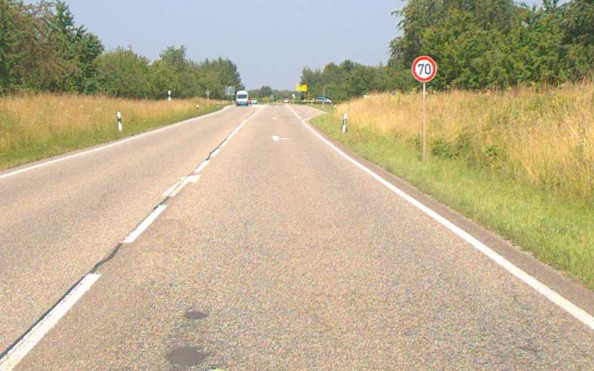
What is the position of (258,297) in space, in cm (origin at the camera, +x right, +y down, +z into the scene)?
(-31, 86, 839)

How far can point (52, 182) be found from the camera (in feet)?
65.4

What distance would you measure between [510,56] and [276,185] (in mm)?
50210

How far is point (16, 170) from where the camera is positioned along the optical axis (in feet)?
75.6

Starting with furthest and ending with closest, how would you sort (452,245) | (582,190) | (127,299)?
(582,190)
(452,245)
(127,299)

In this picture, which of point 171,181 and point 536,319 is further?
point 171,181

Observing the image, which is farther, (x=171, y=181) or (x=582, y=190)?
(x=171, y=181)

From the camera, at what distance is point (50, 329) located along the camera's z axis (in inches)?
282

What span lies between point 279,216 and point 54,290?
576 centimetres

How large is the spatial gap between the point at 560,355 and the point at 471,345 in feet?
1.80

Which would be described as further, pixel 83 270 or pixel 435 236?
pixel 435 236

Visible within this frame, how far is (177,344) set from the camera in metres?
6.79

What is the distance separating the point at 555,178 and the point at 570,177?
4.15 feet

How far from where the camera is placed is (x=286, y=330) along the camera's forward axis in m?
7.12

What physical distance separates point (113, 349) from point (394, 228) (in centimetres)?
665

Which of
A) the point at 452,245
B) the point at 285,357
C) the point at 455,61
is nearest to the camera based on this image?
the point at 285,357

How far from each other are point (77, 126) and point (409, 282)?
3491 centimetres

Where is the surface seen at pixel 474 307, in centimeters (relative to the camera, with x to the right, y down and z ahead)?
(137, 89, 802)

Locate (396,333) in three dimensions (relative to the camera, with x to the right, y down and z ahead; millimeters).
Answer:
(668, 949, 7006)

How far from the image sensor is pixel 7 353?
645 centimetres

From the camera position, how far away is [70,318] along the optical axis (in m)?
7.48

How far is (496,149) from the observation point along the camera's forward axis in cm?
2130

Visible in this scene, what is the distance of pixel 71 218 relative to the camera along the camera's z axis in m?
13.8
